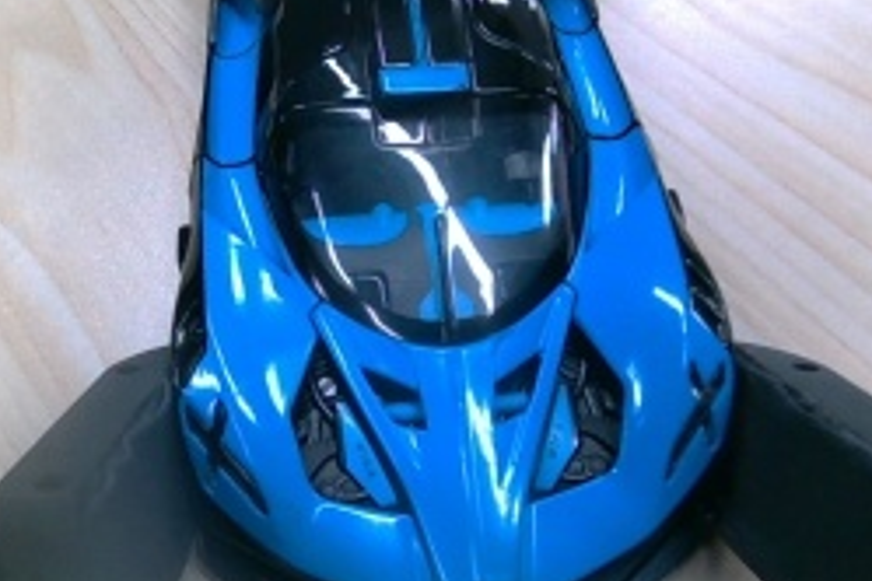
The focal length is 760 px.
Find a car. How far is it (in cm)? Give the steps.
Position in the image: (453, 362)
Edge pixels: (180, 294), (719, 294)
Size in pixels = 719 - 180 = 539 px
Physical size ≈ 5.8 cm
Distance = focal length · physical size / size in pixels = 760 · 5.8 / 539 = 8.2 cm
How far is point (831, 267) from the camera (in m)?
0.124
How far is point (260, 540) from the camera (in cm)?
7.6
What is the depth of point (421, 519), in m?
0.073
